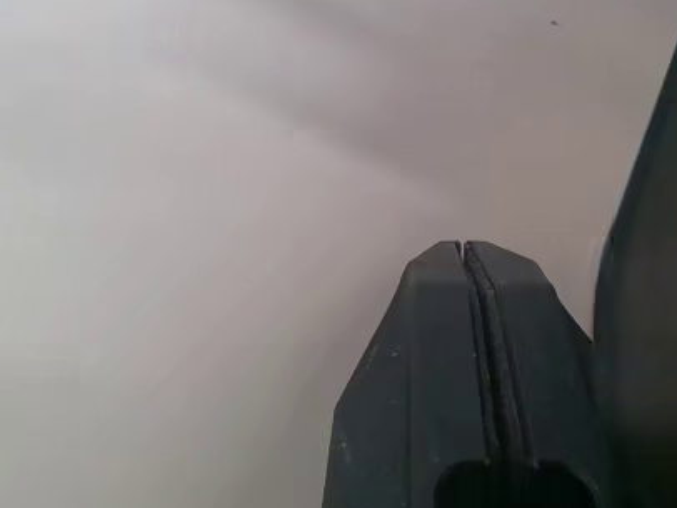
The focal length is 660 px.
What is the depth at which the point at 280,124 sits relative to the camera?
0.120 meters

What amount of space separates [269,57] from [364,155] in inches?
1.20

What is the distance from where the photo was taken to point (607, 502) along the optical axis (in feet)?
0.196

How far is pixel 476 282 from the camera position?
7.7 centimetres

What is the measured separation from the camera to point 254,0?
0.454ft

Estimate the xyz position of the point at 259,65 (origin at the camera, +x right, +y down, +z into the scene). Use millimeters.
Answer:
(-15, -37, 128)

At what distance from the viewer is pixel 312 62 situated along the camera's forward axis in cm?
13.0

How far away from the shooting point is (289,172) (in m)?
0.115

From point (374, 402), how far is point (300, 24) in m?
0.094

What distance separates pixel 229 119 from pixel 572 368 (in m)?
0.079

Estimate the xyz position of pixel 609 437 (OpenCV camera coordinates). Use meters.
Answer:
(0.026, 0.018, 0.063)

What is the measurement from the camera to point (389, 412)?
0.065 m

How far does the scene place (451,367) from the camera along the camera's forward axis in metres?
0.067

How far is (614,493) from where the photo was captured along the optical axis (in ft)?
0.197

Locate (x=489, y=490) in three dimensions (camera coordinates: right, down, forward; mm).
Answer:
(14, 22, 61)
